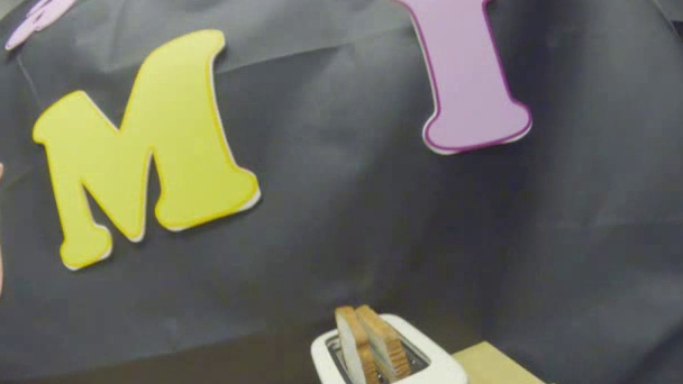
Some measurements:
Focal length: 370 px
The camera depth at the surface at (296, 250) is 0.44m.
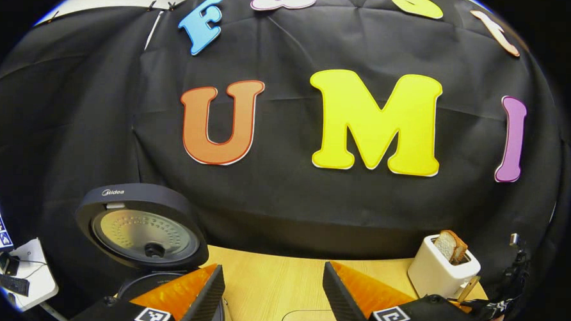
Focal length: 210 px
The camera depth at the rice cooker near (151, 250) is 0.26m.
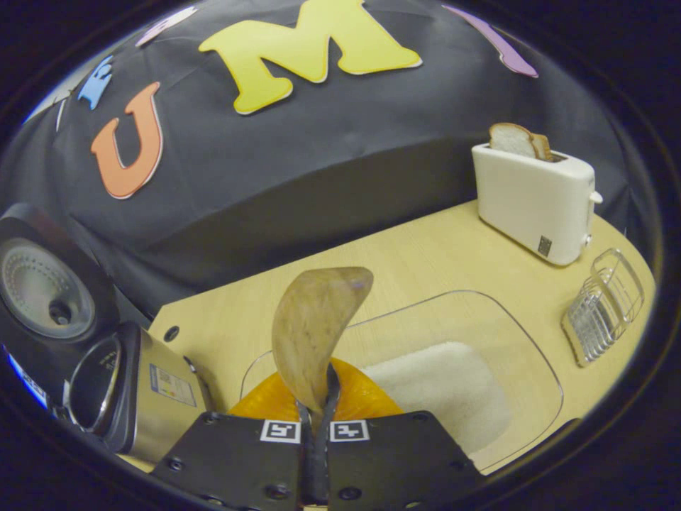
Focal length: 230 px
The camera depth at the wooden spoon near (313, 330) is 0.09m.
